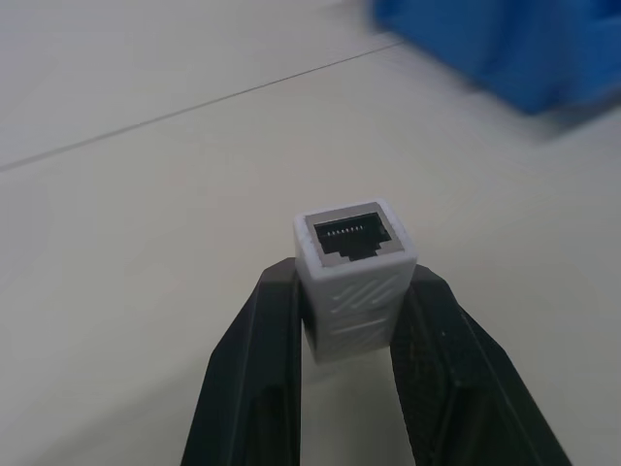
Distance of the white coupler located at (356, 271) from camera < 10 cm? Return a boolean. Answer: True
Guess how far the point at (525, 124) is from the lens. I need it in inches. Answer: 7.8 in or so.
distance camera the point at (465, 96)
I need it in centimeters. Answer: Roughly 21.7 cm from the viewpoint.
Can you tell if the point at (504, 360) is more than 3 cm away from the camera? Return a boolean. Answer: True
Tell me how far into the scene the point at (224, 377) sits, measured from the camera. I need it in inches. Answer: It's roughly 2.4 in from the lens.
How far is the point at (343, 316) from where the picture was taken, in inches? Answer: It's 3.1 in away.
